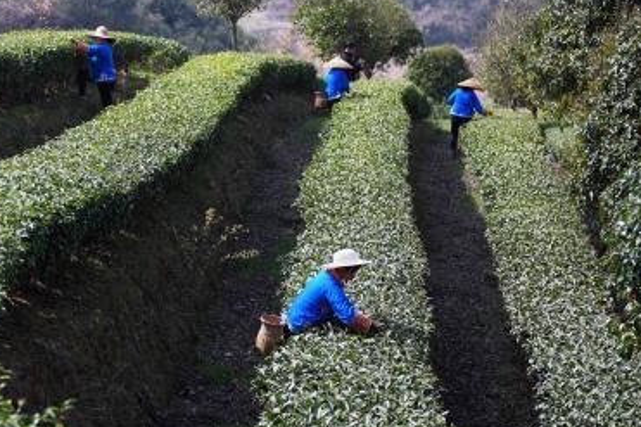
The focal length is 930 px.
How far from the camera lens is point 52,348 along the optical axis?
7.98 m

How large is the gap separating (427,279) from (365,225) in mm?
1266

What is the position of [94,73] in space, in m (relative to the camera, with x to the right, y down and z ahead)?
(-4.61, -2.86, 18.63)

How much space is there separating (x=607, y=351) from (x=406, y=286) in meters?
2.36

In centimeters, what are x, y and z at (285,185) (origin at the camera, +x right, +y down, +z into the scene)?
(-68, -53, 1795)

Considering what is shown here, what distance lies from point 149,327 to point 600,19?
1441 centimetres

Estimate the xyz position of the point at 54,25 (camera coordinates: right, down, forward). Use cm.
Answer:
(-1708, -1213, 5858)

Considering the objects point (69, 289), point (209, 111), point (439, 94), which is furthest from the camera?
point (439, 94)

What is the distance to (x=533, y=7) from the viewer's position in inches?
1815

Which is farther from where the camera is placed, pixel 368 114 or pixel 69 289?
pixel 368 114

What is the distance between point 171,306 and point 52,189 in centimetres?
233

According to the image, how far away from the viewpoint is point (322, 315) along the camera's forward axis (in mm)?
9617

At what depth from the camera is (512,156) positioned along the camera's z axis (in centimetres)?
2136

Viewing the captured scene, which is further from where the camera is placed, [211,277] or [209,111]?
[209,111]

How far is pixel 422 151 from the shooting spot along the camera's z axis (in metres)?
23.7

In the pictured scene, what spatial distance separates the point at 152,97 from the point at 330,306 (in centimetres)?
941

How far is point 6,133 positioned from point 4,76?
4.83ft

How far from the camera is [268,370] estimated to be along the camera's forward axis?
898 cm

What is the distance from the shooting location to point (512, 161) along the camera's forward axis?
68.3ft

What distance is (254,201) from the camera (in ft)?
55.4

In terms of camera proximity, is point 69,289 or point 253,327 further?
point 253,327

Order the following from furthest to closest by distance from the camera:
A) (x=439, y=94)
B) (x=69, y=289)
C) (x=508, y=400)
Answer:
(x=439, y=94) → (x=508, y=400) → (x=69, y=289)

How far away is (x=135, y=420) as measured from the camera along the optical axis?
8.60m
